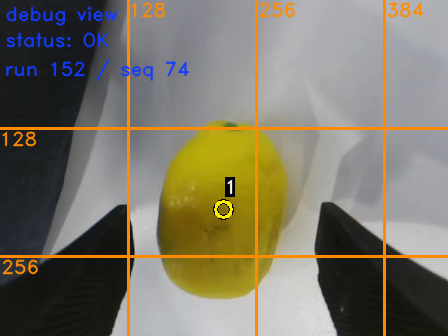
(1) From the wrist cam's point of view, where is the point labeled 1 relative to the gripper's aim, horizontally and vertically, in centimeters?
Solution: Right: 0.0 cm, up: 1.3 cm.
